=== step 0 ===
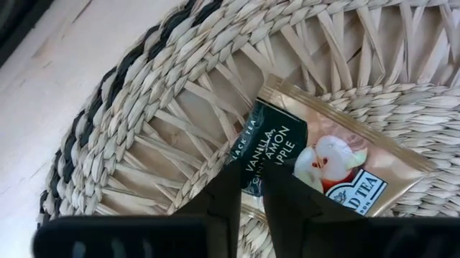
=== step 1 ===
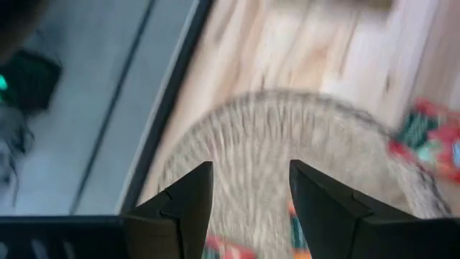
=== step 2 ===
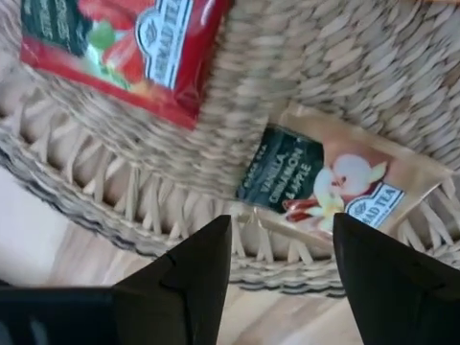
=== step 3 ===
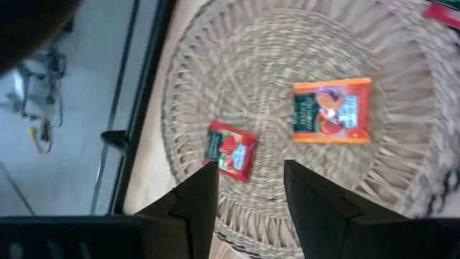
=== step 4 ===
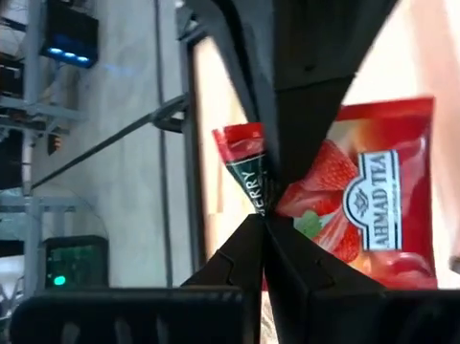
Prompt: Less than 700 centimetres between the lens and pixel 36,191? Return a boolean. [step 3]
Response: True

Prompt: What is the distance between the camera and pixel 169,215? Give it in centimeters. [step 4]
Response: About 211.8 centimetres.

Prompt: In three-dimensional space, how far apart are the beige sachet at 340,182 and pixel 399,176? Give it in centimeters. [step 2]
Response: About 2.5 centimetres.

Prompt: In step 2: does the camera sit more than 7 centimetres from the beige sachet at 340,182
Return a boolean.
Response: True

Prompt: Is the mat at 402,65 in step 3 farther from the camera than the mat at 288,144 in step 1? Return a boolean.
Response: False

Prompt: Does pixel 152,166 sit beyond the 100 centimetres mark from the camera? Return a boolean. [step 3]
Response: False

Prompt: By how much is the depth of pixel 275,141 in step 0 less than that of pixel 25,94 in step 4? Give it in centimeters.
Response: 304.2 centimetres.

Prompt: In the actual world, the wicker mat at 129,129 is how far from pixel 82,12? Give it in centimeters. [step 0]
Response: About 5.3 centimetres.

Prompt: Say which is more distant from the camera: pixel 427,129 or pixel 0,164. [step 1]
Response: Pixel 0,164.

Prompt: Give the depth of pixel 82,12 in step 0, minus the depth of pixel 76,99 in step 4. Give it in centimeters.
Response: -353.2 centimetres.

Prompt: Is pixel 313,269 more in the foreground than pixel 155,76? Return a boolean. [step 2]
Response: False

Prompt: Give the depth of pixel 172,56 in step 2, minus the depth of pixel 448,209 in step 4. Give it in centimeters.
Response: -13.9 centimetres.

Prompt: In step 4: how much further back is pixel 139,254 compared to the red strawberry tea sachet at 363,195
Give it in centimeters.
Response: About 227.9 centimetres.

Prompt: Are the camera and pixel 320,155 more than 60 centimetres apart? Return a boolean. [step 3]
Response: False

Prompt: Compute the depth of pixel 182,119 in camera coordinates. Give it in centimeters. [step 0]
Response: About 10.4 centimetres.

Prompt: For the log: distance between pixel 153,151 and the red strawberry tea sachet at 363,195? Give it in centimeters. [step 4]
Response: About 231.6 centimetres.

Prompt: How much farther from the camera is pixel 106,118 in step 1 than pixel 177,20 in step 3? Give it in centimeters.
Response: 151.2 centimetres.

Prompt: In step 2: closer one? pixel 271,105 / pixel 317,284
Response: Pixel 271,105.

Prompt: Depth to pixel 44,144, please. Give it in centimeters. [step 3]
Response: About 277.8 centimetres.

